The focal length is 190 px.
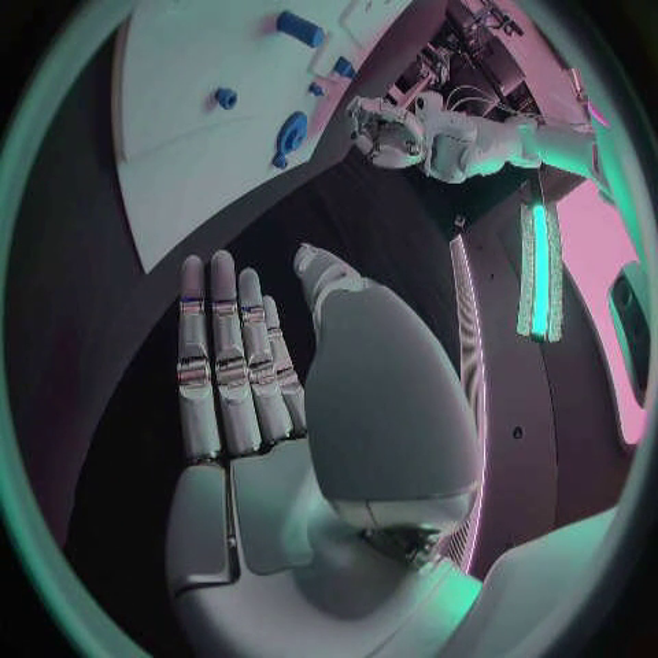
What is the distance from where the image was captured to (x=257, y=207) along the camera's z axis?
0.330 metres

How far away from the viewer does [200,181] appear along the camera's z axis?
14.6 centimetres

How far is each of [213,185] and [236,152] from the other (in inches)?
1.63

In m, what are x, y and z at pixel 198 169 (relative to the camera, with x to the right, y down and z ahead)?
(-0.126, -0.126, 0.132)

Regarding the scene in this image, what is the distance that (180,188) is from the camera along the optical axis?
126 mm

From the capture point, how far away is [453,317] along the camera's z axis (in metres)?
1.772

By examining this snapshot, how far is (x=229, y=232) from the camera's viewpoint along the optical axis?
0.291 m

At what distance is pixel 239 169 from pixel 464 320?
7.912 feet

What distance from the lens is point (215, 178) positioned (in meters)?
0.164

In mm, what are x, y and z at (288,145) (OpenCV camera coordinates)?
(-56, -224, 229)

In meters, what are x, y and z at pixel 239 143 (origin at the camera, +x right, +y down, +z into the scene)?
(-0.097, -0.168, 0.156)

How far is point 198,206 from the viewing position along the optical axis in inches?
6.54

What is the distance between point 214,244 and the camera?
27.1 cm

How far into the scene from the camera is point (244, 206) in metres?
0.288
